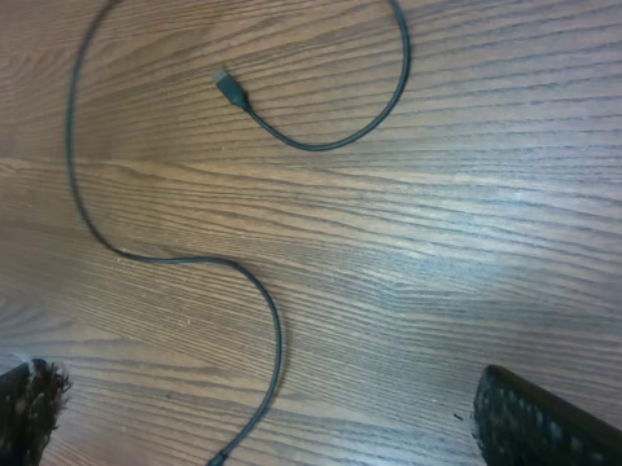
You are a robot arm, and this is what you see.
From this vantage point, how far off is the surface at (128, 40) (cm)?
39.2 centimetres or so.
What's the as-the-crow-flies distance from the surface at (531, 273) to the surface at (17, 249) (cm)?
Straight line: 49.5 centimetres.
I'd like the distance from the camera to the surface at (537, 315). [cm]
It's 25.0 centimetres away.
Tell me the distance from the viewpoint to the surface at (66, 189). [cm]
41.6 centimetres.
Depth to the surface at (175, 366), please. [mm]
It's about 348 millimetres away.
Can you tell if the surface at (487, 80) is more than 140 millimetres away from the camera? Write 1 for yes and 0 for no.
1
